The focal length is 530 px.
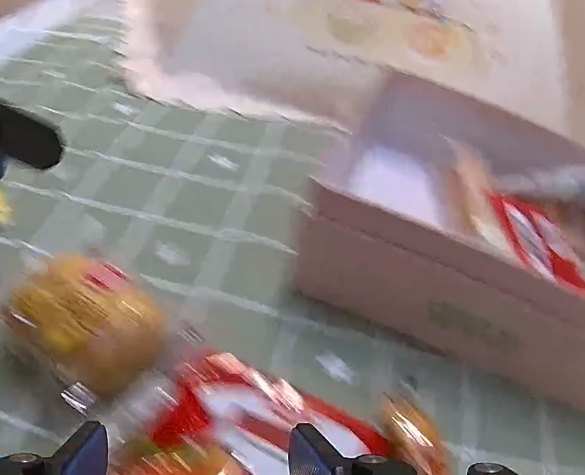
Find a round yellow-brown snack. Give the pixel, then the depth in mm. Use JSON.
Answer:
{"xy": [84, 320], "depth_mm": 193}

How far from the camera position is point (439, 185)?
37.4 centimetres

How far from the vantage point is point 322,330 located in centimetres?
25.8

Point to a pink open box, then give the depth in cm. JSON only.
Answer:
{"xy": [461, 285], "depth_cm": 23.7}

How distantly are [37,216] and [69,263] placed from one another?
90mm

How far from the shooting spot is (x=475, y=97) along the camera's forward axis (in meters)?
0.370

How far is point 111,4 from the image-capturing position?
63.7cm

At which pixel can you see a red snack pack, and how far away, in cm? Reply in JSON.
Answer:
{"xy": [539, 242], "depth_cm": 31.0}

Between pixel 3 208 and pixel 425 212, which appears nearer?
pixel 3 208

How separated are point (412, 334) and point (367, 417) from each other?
5.7 cm

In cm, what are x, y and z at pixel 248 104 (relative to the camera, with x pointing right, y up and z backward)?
(-3.4, 11.0, -42.9)

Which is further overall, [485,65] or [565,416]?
[485,65]

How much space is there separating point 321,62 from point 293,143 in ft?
0.284

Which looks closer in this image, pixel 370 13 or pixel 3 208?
pixel 3 208

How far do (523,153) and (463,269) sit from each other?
0.189 meters

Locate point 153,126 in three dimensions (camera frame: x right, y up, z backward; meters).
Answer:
(-0.101, 0.085, -0.383)

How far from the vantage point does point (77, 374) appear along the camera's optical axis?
7.48 inches

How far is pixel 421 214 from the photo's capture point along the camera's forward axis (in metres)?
0.350

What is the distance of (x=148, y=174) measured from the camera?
1.091ft

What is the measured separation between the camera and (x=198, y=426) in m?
0.184
